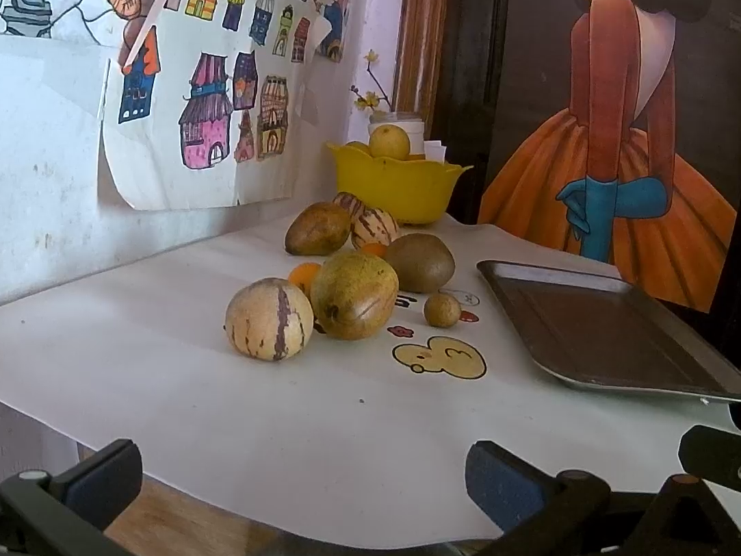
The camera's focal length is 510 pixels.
Camera-relative depth: does the empty metal tray at pixel (608, 334) move closer or farther to get to the striped pale melon?
a. farther b. closer
Answer: b
Does the empty metal tray at pixel (608, 334) need to be pushed right or left to be horizontally centred in the photo?
a. right b. left
Answer: b
On screen, must the empty metal tray at pixel (608, 334) move down or up to reach the yellow bowl at pixel (396, 182)?
a. up b. down
Answer: a
In terms of the image's left and right, which way does the brown kiwi go to reach the empty metal tray at pixel (608, 334)?
a. left b. right
Answer: b
So if the small round longan at pixel (443, 310) were to go to where the striped pale melon at pixel (268, 320) is, what's that move in the camera's left/right, up/down and forward/back?
a. right 119 millimetres, then down 7 millimetres, then back 93 millimetres b. left 119 millimetres, then down 7 millimetres, then back 93 millimetres
Answer: b
On the image's horizontal axis, does the yellow bowl at pixel (396, 182) fall left or right of the empty metal tray at pixel (608, 334)?
a. left b. right
Answer: a
Using the empty metal tray at pixel (608, 334) as the anchor, say whether the green-yellow mango is right or left of it in the image.
a. left b. right
Answer: a
